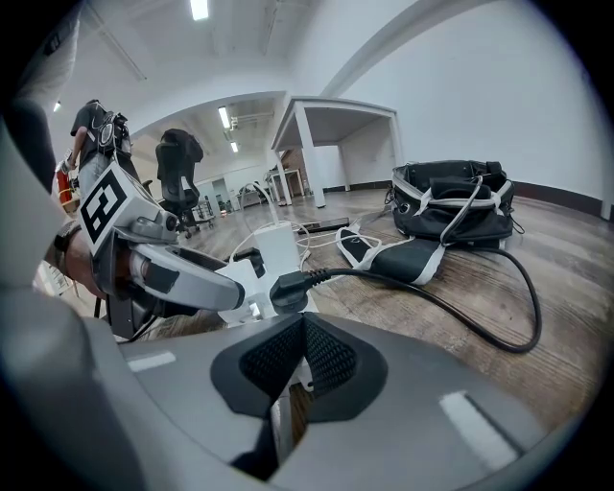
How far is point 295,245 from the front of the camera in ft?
0.661

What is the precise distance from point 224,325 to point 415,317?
0.735ft

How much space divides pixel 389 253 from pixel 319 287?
0.341 feet

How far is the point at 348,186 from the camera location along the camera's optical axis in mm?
2048

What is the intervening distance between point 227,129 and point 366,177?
5.043m

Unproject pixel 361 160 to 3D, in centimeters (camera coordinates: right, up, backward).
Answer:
(69.2, 105.2, -164.0)

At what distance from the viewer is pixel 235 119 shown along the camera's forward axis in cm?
332.7

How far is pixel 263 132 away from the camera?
482.6cm

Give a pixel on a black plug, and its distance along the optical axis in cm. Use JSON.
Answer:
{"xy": [287, 292], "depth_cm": 12.5}

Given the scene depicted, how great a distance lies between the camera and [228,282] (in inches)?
4.28

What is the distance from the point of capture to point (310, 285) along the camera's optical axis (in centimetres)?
13.2

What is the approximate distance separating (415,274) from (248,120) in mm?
5731

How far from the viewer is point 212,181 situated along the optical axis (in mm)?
5061

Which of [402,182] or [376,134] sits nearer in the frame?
[402,182]

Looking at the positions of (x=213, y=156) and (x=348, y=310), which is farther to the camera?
(x=213, y=156)

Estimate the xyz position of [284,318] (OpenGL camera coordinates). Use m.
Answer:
(-0.017, -0.056, -0.098)

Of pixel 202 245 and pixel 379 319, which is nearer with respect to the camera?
pixel 379 319

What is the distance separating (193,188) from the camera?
133.9cm
